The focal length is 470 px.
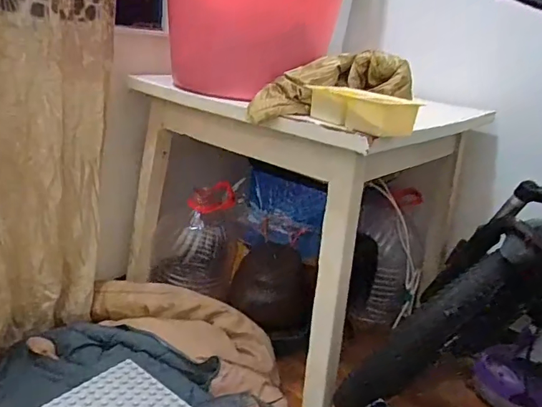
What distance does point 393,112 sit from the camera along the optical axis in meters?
0.768

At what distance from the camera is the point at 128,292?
3.798 ft

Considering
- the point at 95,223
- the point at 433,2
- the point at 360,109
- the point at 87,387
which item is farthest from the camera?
the point at 433,2

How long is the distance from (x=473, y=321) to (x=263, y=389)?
0.537 meters

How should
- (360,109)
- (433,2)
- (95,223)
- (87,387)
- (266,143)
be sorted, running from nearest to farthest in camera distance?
(87,387) < (360,109) < (266,143) < (95,223) < (433,2)

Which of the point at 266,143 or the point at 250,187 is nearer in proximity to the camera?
the point at 266,143

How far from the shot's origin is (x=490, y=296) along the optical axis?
3.606 feet

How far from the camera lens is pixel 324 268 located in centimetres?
92.0

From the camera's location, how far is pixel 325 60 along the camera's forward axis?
909mm

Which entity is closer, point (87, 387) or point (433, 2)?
point (87, 387)

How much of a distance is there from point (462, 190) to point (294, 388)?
0.692m

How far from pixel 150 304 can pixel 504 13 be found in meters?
1.042

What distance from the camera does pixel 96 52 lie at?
0.970 m

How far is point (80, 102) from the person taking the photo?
97.9cm

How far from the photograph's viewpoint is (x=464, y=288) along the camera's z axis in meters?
1.156

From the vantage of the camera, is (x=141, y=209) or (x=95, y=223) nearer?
(x=95, y=223)

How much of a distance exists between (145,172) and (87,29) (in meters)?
0.395

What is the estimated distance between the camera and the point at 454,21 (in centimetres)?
117.9

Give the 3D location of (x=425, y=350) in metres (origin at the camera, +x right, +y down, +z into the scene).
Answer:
(0.410, 0.393, 1.274)

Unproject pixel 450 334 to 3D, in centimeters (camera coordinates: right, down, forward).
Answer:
(45.1, 33.2, 121.0)

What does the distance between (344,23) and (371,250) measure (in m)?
0.639

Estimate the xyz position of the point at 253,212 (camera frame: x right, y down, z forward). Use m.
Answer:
(-0.054, 0.027, 1.406)

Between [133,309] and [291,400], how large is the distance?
448 mm
